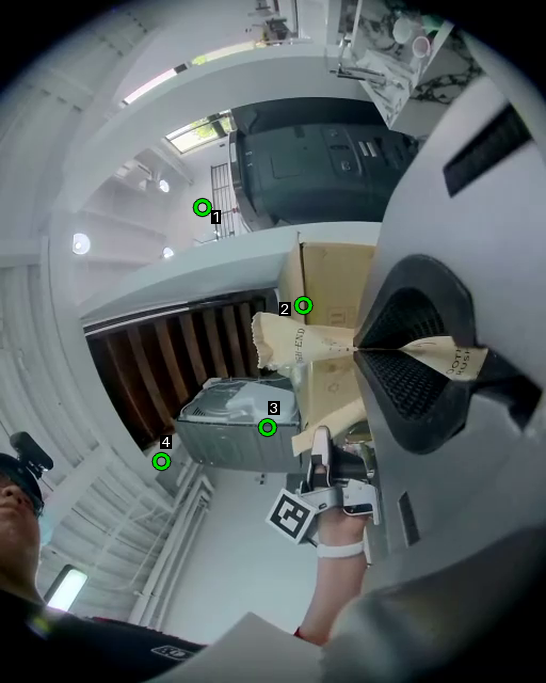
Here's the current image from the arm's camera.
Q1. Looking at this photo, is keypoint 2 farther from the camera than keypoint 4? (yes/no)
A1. No

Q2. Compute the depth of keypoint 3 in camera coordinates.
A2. 82.1 centimetres

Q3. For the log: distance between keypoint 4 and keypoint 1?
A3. 452.5 centimetres

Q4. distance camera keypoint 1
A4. 279.2 centimetres

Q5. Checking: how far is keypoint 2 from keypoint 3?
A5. 73.7 centimetres

